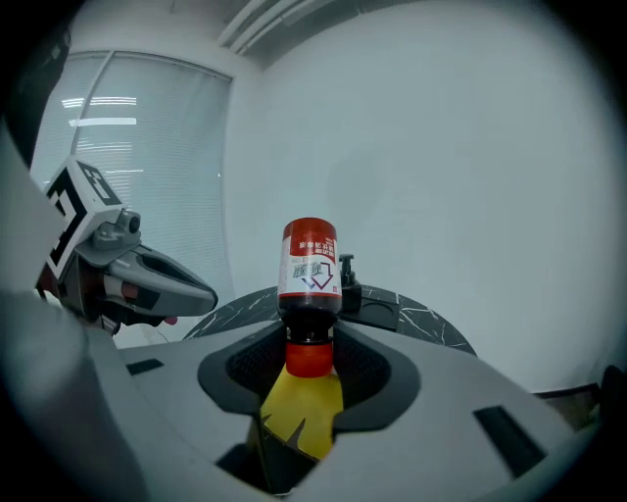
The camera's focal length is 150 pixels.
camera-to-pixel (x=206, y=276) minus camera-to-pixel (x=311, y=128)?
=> 24.4 centimeters
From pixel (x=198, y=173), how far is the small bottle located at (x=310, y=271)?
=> 120.8 centimeters
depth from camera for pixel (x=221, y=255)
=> 104.8 centimeters
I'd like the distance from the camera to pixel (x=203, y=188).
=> 86.8 centimeters
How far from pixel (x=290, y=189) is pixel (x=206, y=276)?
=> 87.5 centimeters
